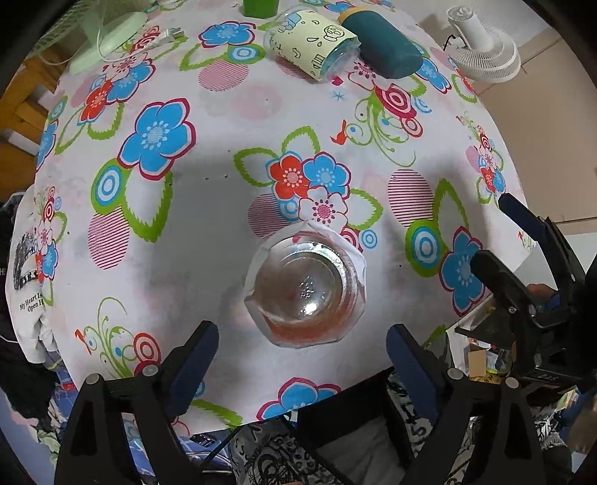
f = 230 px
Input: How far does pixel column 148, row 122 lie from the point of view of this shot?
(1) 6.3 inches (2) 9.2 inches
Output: (1)
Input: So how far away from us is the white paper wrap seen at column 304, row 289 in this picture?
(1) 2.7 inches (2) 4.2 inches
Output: (2)
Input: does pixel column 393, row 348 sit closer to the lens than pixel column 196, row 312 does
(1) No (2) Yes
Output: (2)
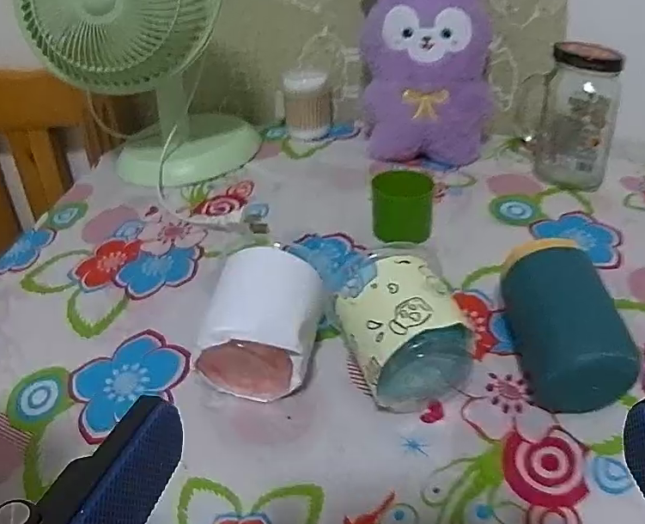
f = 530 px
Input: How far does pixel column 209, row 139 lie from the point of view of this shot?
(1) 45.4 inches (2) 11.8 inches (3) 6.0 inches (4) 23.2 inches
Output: (4)
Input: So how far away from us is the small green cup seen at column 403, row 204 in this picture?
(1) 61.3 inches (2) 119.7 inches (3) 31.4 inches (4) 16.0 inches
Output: (4)
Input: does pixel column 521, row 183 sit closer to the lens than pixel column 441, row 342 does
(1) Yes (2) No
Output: (2)
